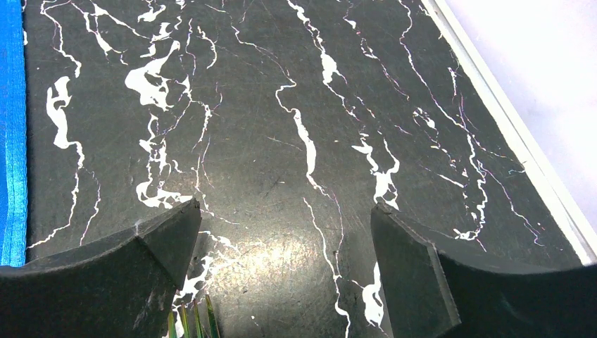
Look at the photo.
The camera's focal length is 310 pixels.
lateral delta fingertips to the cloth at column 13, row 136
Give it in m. 0.153 m to the left
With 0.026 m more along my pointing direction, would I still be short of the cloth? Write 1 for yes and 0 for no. 1
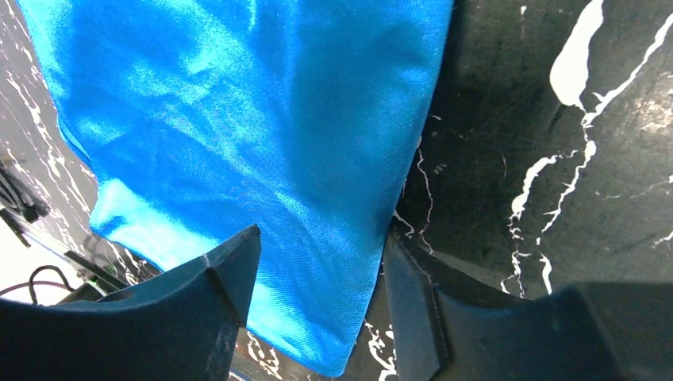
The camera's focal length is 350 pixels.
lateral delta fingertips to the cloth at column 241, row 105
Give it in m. 0.034 m to the left
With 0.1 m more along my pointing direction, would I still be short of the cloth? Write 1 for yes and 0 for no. 0
